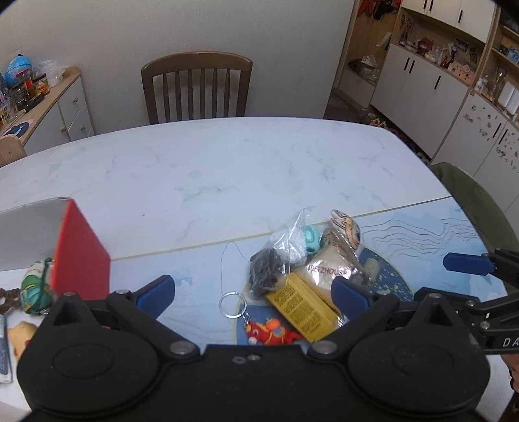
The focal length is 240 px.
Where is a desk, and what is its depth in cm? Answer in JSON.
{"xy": [227, 162], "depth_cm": 39.2}
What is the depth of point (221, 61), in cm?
80.3
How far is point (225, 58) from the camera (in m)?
0.794
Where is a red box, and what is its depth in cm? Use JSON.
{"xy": [81, 256], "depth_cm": 18.1}
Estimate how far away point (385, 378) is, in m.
0.041
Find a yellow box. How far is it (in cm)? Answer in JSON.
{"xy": [299, 307], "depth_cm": 22.1}
